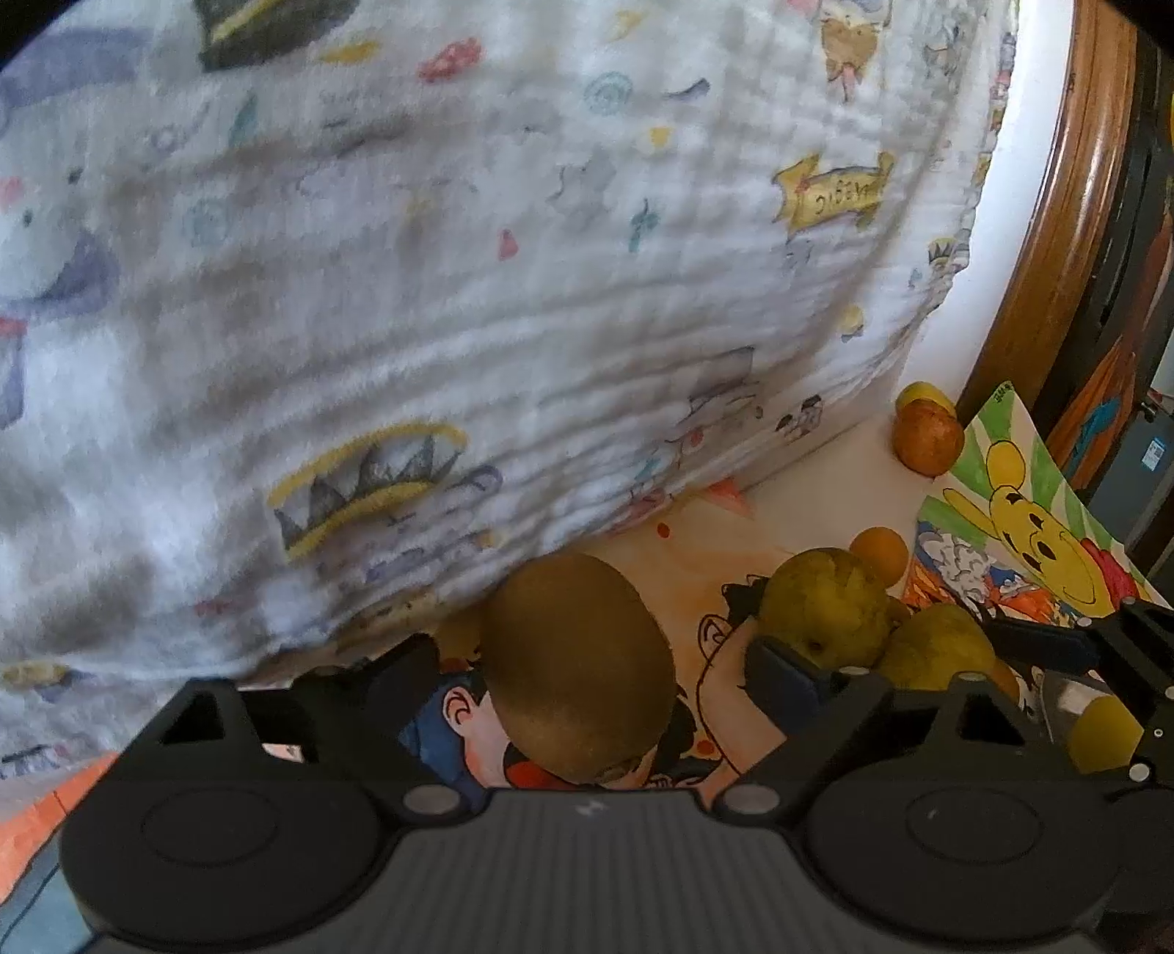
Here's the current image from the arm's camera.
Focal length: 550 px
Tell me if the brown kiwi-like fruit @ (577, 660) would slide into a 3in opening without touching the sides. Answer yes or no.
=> yes
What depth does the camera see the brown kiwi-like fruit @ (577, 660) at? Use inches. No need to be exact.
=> 5in
